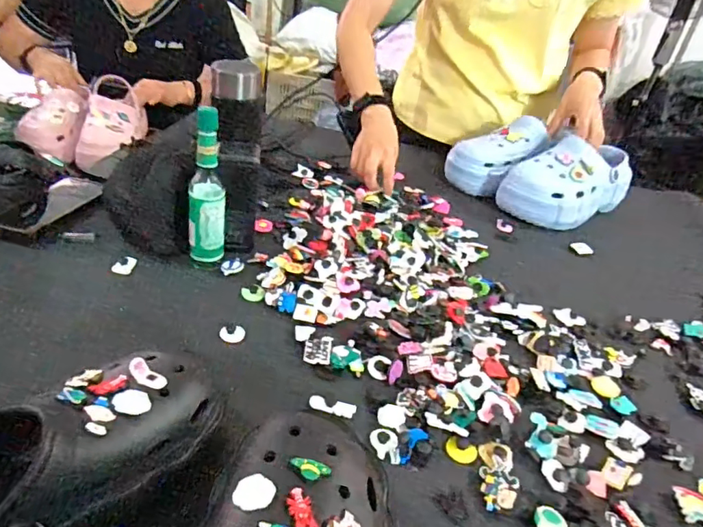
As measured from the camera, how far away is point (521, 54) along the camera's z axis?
3.076 feet

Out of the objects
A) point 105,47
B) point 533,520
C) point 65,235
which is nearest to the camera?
point 533,520

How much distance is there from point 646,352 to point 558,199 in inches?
10.67

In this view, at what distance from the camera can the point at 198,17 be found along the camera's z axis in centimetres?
125.7

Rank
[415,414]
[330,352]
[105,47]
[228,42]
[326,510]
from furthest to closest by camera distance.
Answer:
[228,42]
[105,47]
[330,352]
[415,414]
[326,510]

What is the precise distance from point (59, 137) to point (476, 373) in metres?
0.871

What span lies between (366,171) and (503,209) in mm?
223

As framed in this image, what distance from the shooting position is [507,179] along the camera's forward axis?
0.839 m

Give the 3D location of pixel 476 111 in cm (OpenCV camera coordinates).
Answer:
(22.9, -28.0, 99.3)

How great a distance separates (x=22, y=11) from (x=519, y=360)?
130.5 cm

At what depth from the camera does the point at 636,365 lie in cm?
59.7

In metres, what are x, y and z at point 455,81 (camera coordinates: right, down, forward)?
(0.188, -0.332, 0.980)

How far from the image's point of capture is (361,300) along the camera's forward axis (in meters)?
0.603

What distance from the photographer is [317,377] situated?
0.496 m

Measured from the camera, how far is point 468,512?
1.364ft

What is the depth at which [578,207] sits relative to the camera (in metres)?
0.816

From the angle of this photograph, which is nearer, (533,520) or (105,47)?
(533,520)

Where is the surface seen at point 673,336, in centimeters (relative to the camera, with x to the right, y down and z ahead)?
(37.0, 8.4, 63.9)

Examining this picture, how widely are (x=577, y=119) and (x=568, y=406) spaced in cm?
54.2

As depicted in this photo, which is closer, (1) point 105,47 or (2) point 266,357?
(2) point 266,357

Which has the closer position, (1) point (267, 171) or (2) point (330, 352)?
(2) point (330, 352)

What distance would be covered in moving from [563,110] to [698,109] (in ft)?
6.597

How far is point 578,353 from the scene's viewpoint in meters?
0.584
